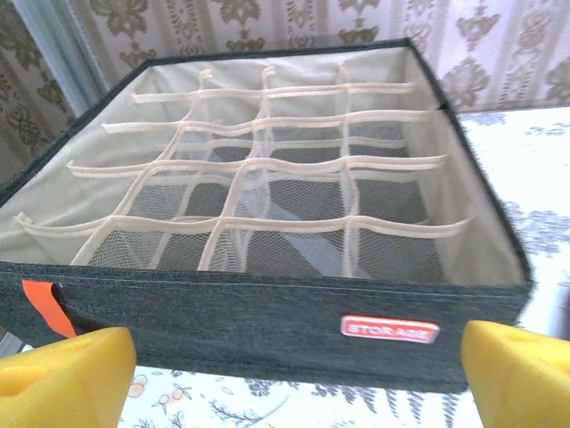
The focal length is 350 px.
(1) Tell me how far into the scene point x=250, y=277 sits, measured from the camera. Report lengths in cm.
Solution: 16.3 centimetres
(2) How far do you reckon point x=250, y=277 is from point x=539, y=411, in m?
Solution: 0.117 metres
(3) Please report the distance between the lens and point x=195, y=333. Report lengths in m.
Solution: 0.195 metres
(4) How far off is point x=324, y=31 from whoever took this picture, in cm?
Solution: 42.5 centimetres
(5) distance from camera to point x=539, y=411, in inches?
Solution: 2.6 inches
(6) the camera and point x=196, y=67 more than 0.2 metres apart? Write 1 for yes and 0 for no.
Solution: 1
